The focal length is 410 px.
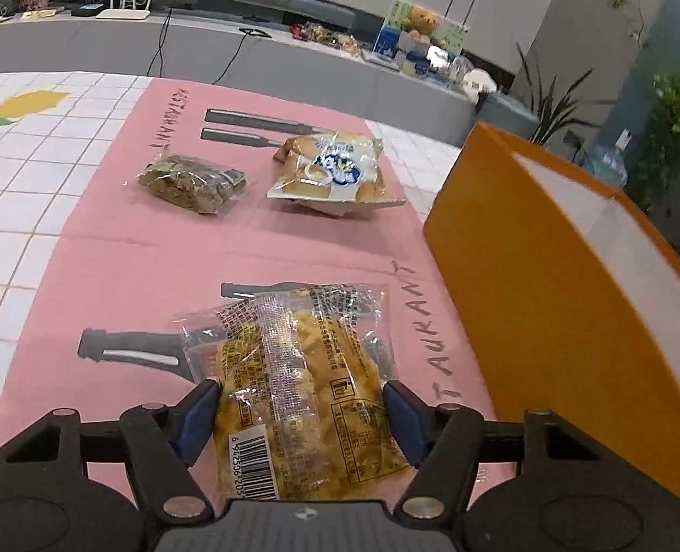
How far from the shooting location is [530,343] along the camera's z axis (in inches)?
8.65

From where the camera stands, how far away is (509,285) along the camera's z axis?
0.245 m

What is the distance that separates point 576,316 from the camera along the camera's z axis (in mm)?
189

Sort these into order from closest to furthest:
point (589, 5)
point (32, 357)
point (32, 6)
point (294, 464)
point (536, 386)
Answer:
point (294, 464) < point (32, 357) < point (536, 386) < point (32, 6) < point (589, 5)

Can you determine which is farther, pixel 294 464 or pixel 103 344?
pixel 103 344

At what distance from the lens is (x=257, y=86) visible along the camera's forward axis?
1.372 metres

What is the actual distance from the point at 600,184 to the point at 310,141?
0.964ft

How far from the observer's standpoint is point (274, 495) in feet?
0.383

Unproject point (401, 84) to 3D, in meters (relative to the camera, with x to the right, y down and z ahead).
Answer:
(0.249, -0.743, 1.453)

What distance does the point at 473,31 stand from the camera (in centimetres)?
155.3

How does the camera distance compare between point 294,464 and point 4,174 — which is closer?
point 294,464

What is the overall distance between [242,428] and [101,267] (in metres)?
0.158

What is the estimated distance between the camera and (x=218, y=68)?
4.235 ft

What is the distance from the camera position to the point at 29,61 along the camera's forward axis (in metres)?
1.038

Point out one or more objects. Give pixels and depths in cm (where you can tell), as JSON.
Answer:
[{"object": "orange box", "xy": [538, 283], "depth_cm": 22.0}, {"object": "pink mat", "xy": [129, 277], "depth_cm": 21.9}, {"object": "clear yellow snack bag", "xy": [298, 392]}]

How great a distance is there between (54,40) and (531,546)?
169.5 centimetres

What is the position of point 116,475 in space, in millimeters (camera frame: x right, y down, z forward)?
(-91, 83, 136)

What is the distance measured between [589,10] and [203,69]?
1895 mm
